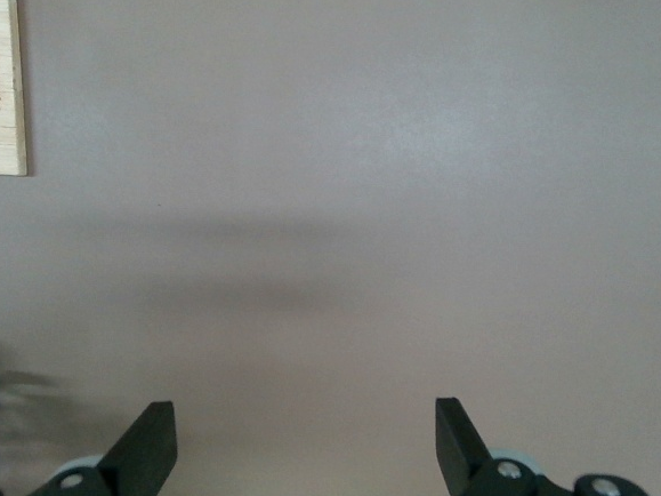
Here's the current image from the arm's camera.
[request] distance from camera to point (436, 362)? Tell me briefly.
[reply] 24.5 inches.
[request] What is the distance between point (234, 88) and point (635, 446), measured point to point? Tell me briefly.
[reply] roughly 29.6 inches
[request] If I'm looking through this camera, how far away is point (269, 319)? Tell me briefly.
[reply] Somewhere near 24.5 inches.
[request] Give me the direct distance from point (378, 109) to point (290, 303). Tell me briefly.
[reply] My estimate is 11.3 inches.
